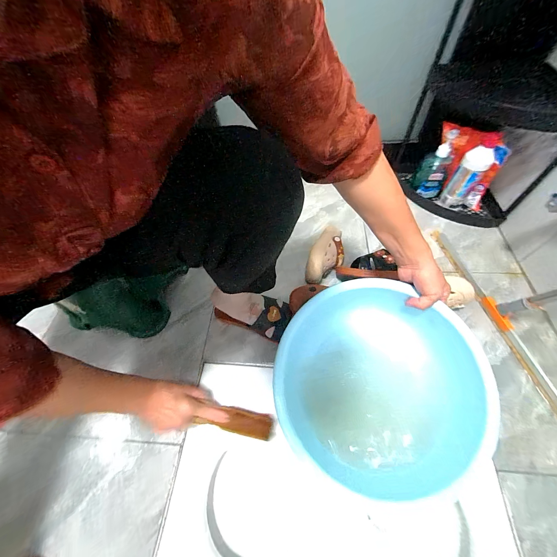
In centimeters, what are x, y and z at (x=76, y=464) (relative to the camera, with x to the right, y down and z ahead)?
(-37.4, 34.4, 44.8)

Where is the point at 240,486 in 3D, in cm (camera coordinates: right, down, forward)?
(-7.5, 41.0, 47.8)

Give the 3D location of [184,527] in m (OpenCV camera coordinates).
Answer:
(-0.157, 0.415, 0.404)

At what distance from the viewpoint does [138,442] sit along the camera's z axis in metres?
0.458

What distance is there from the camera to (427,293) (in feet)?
1.285

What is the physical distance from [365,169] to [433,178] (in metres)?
0.532

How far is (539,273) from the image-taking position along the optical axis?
22.40 inches

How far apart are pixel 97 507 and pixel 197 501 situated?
164 mm

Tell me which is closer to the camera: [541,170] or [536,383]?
[536,383]

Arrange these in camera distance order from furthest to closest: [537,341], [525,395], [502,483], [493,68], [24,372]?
[493,68], [537,341], [525,395], [502,483], [24,372]

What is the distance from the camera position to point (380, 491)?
355mm

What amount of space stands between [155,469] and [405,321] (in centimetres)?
53.1

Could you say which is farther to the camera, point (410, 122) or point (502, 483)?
point (410, 122)

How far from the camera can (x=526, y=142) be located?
1.978 feet

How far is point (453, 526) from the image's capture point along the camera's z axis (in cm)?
42.2

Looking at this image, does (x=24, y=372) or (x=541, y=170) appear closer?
(x=24, y=372)

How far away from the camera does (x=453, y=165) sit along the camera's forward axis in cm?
70.7

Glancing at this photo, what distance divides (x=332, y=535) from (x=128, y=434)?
457 mm

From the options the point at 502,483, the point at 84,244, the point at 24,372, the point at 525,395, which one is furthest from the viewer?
the point at 525,395

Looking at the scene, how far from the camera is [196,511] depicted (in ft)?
1.382

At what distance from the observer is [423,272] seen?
385 mm

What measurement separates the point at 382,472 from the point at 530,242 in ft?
2.067

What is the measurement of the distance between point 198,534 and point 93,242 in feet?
1.657
